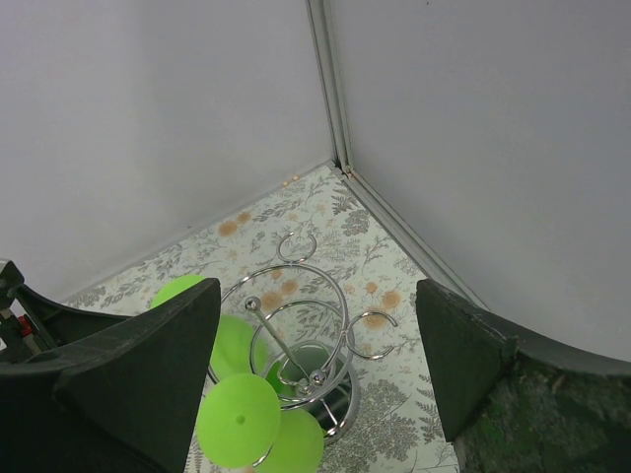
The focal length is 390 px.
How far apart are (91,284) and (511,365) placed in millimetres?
851

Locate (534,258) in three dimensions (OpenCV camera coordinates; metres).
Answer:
(0.268, 0.022, 0.475)

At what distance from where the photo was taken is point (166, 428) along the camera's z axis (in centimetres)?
9.9

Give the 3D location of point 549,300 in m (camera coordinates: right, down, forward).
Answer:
(0.294, 0.075, 0.487)

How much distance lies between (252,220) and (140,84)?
1.043ft

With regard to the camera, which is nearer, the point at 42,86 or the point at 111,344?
the point at 111,344

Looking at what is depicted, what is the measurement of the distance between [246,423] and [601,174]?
0.377 m

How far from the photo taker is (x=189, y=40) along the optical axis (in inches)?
22.57

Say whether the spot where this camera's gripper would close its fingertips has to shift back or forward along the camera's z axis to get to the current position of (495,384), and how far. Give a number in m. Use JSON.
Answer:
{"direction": "back", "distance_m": 0.067}

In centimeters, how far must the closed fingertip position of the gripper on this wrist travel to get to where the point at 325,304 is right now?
49.6

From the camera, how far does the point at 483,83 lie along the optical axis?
407 millimetres

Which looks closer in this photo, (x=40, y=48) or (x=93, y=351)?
(x=93, y=351)

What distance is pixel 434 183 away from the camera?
0.603m

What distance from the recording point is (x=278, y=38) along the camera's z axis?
2.087ft

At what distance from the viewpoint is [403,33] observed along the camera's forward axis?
0.484 metres

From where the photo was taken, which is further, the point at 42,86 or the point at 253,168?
the point at 253,168

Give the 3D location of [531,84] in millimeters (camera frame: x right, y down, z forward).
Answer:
(198, -146, 355)

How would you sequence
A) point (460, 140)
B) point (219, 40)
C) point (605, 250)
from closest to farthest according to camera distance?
point (605, 250) < point (460, 140) < point (219, 40)

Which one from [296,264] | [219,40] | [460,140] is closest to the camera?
[460,140]

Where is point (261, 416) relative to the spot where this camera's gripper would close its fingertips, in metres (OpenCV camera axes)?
(-0.048, 0.130, 0.177)

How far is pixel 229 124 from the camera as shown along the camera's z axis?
697mm

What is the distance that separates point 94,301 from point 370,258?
53.5cm

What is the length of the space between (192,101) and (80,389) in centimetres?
64.9

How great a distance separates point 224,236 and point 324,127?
30.7cm

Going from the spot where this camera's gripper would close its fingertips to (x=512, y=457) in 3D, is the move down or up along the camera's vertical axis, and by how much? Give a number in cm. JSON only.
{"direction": "down", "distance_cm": 2.5}

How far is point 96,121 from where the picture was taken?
1.916 feet

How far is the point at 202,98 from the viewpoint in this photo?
64.1cm
